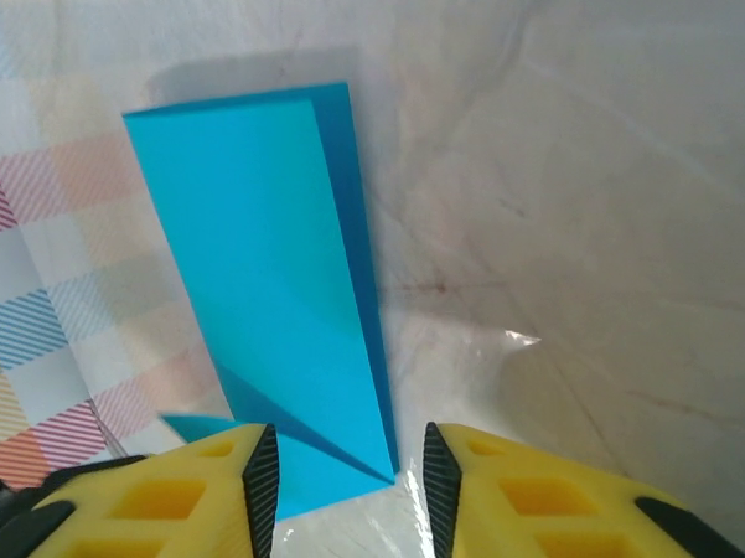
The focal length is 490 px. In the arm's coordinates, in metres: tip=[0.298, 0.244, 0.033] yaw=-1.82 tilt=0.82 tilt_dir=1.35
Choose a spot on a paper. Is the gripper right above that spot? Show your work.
Paper: pixel (253, 175)
Going straight down, the gripper lands at: (430, 387)
Error right in the image: about -0.046 m
Error up in the image: about 0.041 m
Image right, in the arm's axes = (cos(yaw), sin(yaw)) = (cos(-1.82), sin(-1.82)) = (-0.247, -0.969)
Image up, in the arm's axes = (-sin(yaw), cos(yaw)) = (0.969, -0.247)
Move = error right * image right + error up * image up = -0.046 * (-0.247, -0.969) + 0.041 * (0.969, -0.247) = (0.051, 0.034) m
Target = tip + move = (0.298, 0.244) + (0.051, 0.034) = (0.349, 0.278) m
Length of the move = sqrt(0.051^2 + 0.034^2) = 0.061 m
Lined up (within 0.02 m)? 0.061 >= 0.02, so no
